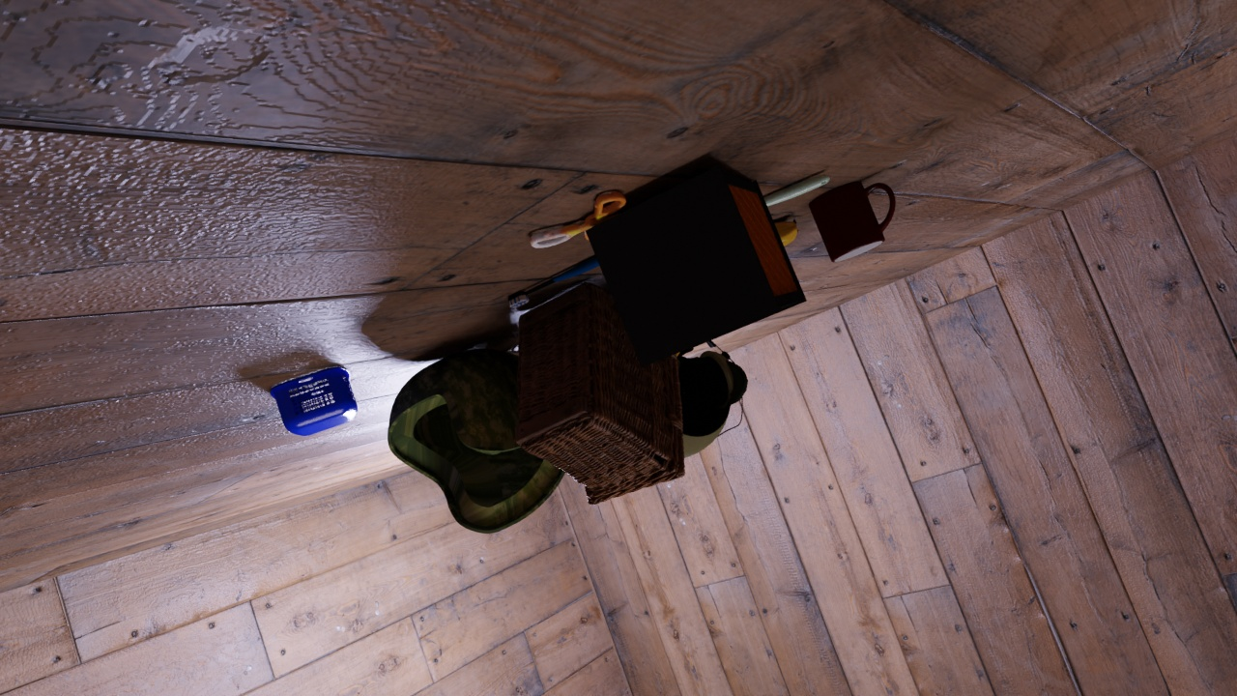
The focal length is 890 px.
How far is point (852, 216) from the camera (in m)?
1.121
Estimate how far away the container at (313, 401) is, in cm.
111.7
